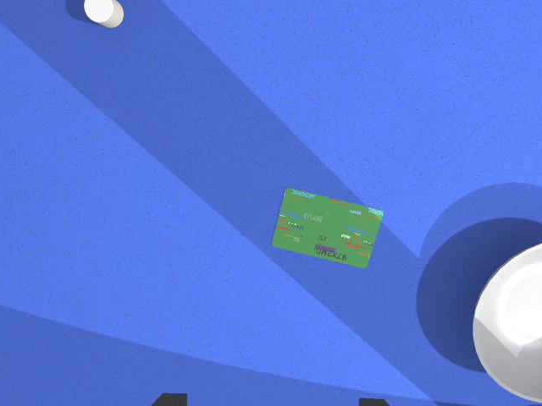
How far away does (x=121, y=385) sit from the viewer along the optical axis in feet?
1.37

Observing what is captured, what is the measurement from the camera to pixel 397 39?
13.71 inches

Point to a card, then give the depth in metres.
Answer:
[326, 227], 0.380 metres

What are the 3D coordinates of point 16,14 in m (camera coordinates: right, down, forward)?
(-0.206, -0.153, 0.350)

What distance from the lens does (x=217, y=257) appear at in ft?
1.28

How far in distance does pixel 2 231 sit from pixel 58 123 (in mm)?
113

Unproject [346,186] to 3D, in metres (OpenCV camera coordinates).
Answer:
(0.064, -0.014, 0.373)

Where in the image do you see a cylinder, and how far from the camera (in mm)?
[104, 12], 326 mm

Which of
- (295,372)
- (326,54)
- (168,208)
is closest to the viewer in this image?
(326,54)

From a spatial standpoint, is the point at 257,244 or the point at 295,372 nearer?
the point at 257,244

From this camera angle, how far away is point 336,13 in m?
0.34

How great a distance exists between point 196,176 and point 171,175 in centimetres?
2.2

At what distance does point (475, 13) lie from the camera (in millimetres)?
343

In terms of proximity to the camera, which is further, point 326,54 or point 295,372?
point 295,372

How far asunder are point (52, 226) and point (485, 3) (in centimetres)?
40.2

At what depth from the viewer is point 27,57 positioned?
0.36m

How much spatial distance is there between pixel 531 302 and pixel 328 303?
6.88 inches

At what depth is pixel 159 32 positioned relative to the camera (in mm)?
351

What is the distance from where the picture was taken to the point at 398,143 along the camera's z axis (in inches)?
14.37
